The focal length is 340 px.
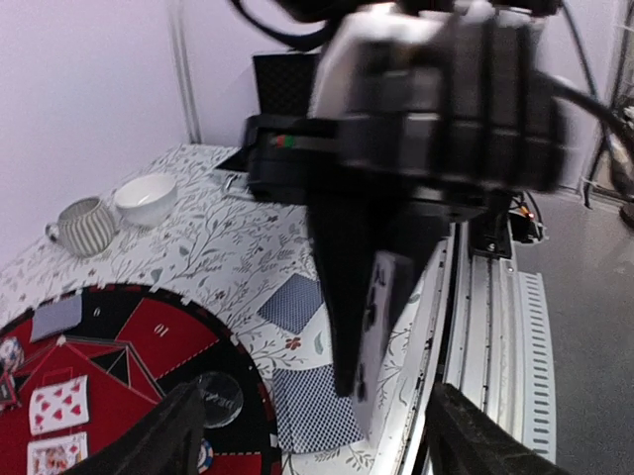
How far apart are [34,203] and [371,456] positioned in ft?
2.35

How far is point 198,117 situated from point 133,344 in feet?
2.40

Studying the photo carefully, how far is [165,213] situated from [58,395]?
345mm

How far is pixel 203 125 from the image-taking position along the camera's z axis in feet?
2.99

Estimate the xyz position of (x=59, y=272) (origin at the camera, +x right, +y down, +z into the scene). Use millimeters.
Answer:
(-428, 67, 457)

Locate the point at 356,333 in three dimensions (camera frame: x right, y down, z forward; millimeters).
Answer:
(15, 35, 115)

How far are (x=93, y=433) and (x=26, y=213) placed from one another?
492 mm

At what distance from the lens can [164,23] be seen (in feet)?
2.33

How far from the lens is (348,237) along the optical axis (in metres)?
0.11

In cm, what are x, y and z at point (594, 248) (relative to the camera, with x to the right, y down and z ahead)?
(48.8, 2.8, 44.8)

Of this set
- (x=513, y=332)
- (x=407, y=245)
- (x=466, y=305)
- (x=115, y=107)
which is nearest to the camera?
(x=407, y=245)

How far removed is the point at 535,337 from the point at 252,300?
0.35 m

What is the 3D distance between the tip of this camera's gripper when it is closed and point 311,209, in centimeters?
6.2

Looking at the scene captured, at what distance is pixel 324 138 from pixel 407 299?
0.06 meters

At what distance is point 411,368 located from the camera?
32.5cm

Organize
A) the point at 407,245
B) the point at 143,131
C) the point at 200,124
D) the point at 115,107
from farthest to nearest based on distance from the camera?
the point at 200,124, the point at 143,131, the point at 115,107, the point at 407,245

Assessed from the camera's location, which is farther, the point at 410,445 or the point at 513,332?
the point at 513,332

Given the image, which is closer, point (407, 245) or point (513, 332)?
point (407, 245)

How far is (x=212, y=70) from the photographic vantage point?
0.80 meters

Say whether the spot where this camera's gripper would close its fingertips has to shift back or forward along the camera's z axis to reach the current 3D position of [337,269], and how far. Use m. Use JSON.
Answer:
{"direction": "forward", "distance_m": 0.018}

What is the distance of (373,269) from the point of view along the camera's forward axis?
0.11 m

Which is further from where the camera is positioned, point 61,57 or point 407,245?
point 61,57

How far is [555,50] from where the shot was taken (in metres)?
0.49

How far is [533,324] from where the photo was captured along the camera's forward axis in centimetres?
34.6

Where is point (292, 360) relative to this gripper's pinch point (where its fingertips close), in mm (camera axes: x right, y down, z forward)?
(-23, 82, 244)

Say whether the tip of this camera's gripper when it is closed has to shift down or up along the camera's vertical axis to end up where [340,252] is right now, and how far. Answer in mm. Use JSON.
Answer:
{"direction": "up", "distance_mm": 45}

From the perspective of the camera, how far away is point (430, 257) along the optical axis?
11.2 centimetres
